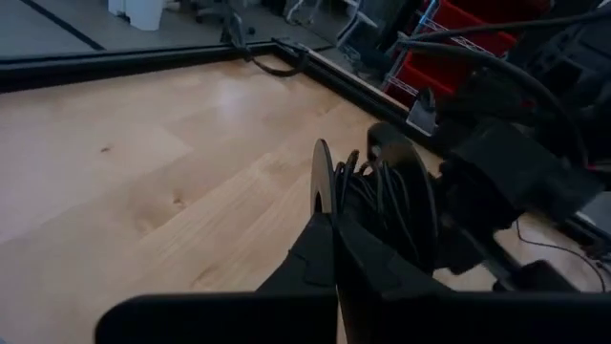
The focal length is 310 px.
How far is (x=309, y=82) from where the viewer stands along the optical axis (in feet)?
1.823

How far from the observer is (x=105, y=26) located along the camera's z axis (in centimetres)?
216.8

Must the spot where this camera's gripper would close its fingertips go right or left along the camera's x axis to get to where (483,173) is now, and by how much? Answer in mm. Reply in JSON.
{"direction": "right", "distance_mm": 95}

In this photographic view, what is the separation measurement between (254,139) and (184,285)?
7.35 inches

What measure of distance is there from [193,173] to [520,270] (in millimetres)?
248

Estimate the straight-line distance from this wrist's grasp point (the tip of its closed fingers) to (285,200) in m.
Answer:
0.175

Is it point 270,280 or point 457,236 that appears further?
point 457,236

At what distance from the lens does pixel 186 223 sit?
0.218 meters

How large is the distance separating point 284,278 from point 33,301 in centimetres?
15.7

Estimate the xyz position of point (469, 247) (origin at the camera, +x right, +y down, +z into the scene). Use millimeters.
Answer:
(107, 48, 202)

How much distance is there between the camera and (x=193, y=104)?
33.9 centimetres

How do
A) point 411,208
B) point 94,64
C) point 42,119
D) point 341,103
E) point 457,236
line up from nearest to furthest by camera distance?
point 411,208 < point 457,236 < point 42,119 < point 94,64 < point 341,103

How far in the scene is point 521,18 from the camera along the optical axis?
1.479 meters

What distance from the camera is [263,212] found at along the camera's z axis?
25.8 cm

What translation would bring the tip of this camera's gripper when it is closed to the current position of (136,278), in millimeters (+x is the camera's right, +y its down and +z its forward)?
(-107, 40, 65)

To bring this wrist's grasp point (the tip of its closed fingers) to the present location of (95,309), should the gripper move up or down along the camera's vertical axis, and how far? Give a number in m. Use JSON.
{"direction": "down", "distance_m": 0.049}

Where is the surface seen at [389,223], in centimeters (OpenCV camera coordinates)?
(3.1, 1.8, 11.6)

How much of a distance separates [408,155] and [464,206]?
0.107 metres

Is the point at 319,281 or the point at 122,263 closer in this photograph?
the point at 319,281

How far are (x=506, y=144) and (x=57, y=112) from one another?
32.5 cm

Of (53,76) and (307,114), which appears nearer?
(53,76)

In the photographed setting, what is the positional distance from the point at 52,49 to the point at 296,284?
2.271 m

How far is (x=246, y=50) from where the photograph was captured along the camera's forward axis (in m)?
0.485

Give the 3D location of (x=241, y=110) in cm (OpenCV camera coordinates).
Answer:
(-8.0, -7.8, 37.4)

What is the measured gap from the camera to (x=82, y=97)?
0.271 metres

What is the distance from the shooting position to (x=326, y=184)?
0.380ft

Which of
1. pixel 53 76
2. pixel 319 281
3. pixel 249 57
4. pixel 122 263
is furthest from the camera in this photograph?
pixel 249 57
